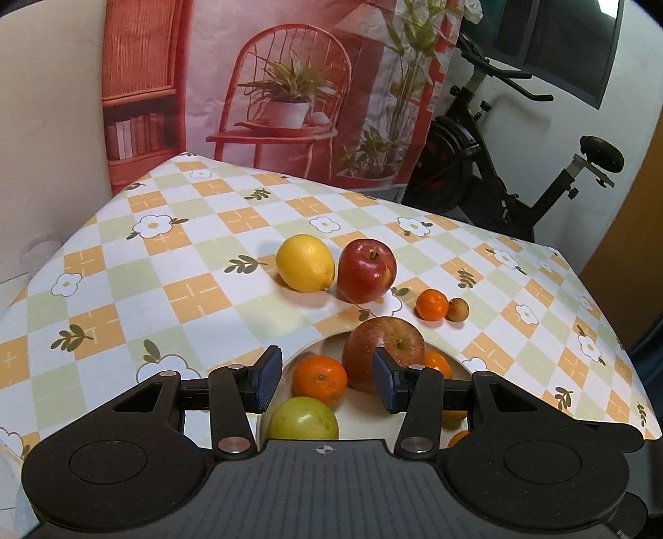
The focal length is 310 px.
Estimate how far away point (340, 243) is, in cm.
40.9
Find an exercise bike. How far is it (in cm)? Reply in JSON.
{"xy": [443, 184], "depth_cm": 135.3}
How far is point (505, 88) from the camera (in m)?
1.146
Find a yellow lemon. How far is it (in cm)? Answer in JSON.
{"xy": [305, 263], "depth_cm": 29.8}
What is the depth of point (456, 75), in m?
1.129
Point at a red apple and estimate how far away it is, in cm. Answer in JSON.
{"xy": [367, 264], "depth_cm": 29.7}
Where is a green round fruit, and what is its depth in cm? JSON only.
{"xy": [302, 418], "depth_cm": 17.8}
